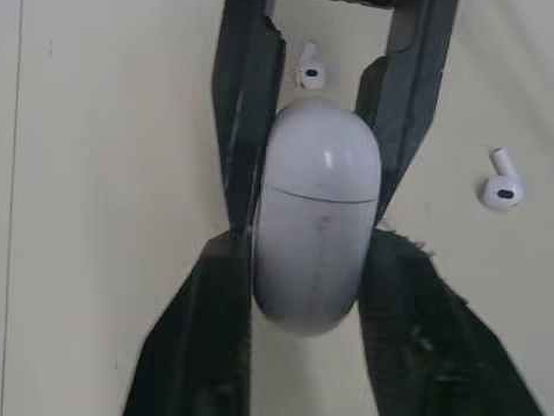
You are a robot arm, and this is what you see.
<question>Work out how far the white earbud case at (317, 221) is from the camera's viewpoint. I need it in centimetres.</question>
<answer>7.7</answer>
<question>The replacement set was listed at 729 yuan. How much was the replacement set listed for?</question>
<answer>729 yuan</answer>
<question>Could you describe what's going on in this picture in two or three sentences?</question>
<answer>A dark gripper holds a closed, rounded white earbud case between its two jaws, above a pale, plain surface. Two white wireless earbuds lie loose on the surface, one beyond the case and the other off to the right.</answer>
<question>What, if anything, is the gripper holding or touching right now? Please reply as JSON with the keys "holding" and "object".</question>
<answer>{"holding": true, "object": "white earbud case"}</answer>
